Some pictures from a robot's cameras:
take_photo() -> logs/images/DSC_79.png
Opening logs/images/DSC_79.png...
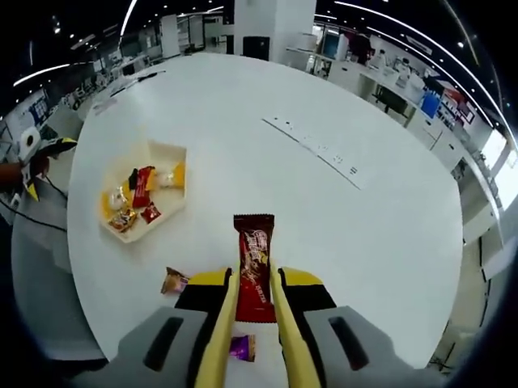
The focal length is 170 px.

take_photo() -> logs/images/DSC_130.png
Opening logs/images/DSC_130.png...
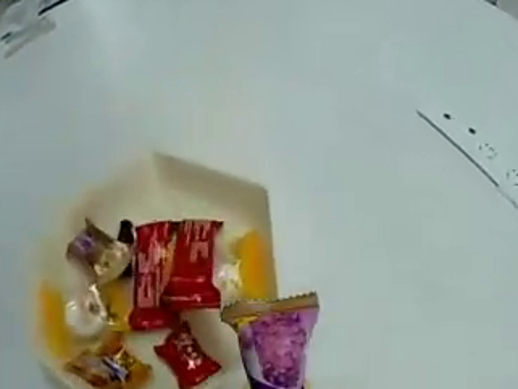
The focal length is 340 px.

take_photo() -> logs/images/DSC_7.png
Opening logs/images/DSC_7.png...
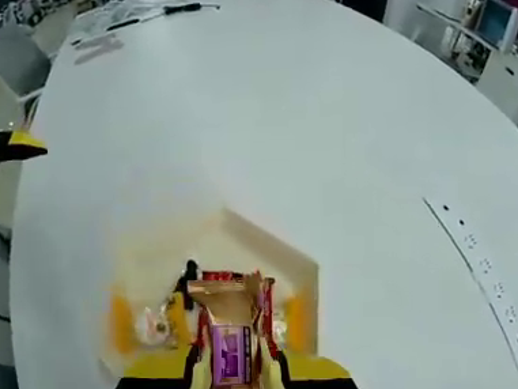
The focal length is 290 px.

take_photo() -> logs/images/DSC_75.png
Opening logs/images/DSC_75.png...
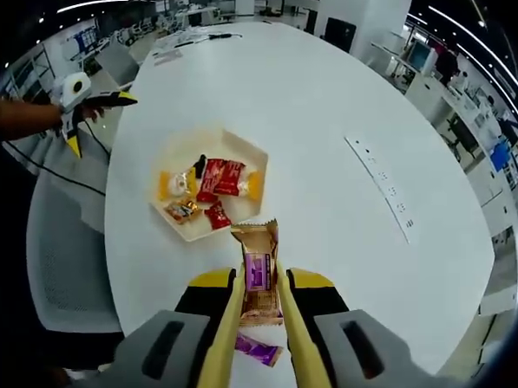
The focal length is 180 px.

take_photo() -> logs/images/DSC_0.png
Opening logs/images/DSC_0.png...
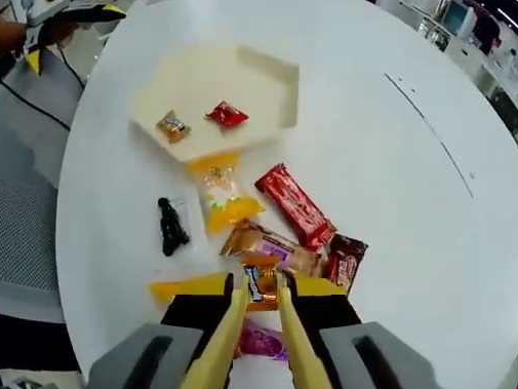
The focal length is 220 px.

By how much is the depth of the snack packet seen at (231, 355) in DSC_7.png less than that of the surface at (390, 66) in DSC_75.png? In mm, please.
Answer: 1797
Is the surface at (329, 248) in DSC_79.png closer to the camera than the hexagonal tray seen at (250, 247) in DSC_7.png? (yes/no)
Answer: yes
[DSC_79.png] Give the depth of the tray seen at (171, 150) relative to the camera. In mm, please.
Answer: 298
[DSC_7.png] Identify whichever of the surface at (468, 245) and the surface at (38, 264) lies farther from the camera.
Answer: surface at (468, 245)
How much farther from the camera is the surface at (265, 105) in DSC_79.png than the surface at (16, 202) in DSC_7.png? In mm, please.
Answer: 133
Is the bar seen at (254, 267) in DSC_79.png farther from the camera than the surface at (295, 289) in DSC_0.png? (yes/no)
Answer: yes
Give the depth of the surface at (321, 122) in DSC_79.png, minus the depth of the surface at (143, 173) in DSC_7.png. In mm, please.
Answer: 57
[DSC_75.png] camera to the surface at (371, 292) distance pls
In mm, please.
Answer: 238
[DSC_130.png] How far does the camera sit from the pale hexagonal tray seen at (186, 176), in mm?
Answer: 287
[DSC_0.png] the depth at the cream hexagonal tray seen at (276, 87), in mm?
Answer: 268
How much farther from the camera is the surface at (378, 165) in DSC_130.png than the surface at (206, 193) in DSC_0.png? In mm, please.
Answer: 119
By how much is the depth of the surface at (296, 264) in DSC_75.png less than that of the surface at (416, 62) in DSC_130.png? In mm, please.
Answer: 158
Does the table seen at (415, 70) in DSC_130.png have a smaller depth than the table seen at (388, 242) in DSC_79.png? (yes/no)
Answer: no
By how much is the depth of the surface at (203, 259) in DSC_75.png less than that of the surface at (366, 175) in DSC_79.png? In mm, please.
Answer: 60
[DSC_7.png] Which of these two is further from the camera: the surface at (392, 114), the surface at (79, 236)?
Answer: surface at (392, 114)
